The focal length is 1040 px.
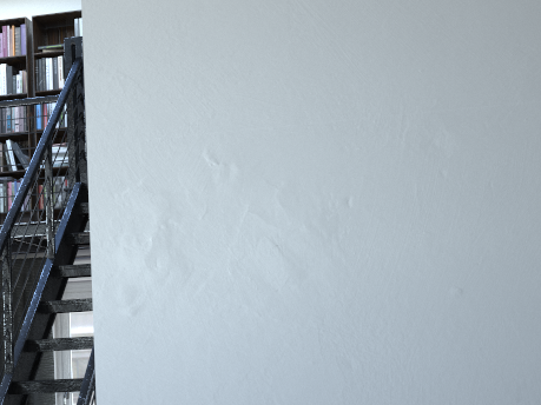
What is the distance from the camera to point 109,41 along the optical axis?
285cm

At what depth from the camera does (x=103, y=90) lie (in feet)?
9.28

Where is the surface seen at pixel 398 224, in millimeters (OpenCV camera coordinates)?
(322, 55, 2666)

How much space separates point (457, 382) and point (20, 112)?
5.53 m

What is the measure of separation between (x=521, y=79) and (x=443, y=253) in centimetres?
48

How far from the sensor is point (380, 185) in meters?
2.68

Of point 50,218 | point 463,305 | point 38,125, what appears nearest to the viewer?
point 463,305

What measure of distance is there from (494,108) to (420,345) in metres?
0.62

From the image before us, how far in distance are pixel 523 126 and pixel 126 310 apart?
1.12 meters

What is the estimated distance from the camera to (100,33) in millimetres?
2853

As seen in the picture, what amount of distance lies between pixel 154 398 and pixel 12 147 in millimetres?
5123

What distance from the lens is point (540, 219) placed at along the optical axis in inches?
103

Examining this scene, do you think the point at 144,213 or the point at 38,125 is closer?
the point at 144,213

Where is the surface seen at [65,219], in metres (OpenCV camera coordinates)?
(-1.02, 0.09, 5.13)

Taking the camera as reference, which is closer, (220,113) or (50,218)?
(220,113)

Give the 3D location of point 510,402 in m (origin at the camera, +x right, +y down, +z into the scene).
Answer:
(0.58, 0.48, 2.57)

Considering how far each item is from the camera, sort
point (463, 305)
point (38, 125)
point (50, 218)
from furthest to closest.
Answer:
point (38, 125), point (50, 218), point (463, 305)

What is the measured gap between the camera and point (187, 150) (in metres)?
2.77

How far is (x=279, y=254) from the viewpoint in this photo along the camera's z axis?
2698 millimetres

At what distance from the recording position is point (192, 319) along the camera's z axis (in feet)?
8.88

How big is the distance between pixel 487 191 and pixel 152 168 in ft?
2.84

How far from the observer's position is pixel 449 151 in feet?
8.77
